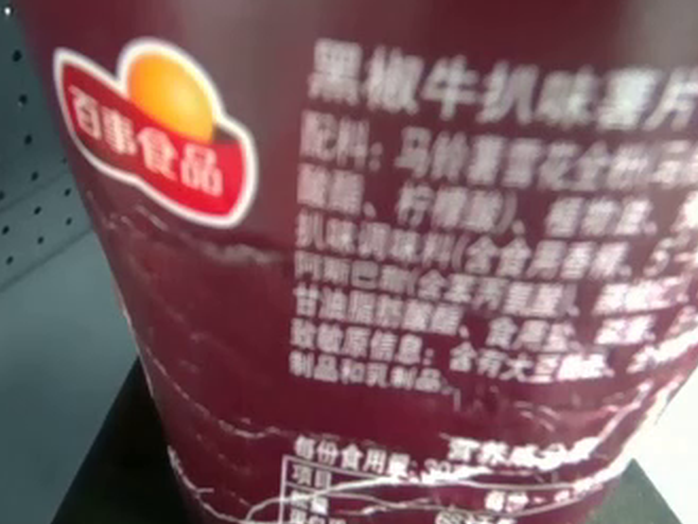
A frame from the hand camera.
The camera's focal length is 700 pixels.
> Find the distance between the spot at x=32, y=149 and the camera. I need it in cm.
Approx. 38.2 cm
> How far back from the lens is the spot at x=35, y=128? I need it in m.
Approx. 0.376 m
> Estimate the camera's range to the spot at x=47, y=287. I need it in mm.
Approx. 422 mm
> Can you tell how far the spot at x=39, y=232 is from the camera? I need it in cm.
Approx. 41.8 cm
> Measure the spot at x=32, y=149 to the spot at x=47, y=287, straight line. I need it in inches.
Approx. 3.5 in
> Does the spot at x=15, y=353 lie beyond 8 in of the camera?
Yes
